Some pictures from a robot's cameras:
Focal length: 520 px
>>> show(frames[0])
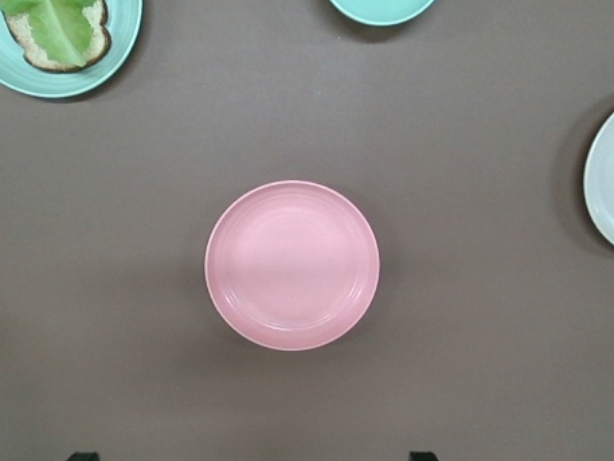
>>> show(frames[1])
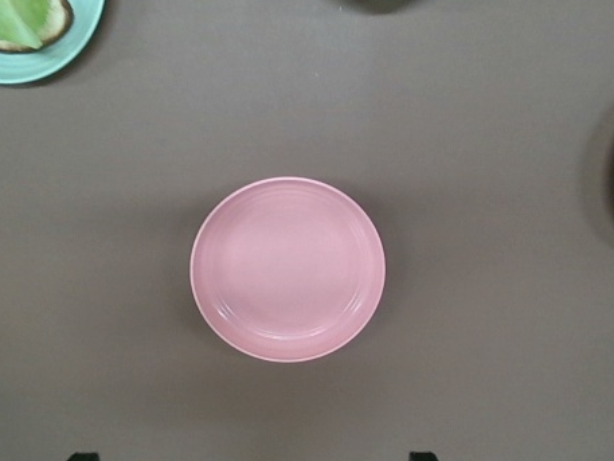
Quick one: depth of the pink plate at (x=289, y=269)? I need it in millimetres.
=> ~549 mm
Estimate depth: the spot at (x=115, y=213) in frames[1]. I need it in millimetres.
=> ~525 mm
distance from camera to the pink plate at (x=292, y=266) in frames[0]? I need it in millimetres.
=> ~611 mm
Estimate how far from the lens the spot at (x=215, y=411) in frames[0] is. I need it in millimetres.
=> ~636 mm
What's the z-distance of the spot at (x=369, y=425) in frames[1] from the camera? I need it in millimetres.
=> ~602 mm
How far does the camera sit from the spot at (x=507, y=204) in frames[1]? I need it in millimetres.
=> ~547 mm
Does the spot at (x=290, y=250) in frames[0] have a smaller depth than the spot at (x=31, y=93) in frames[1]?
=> nope
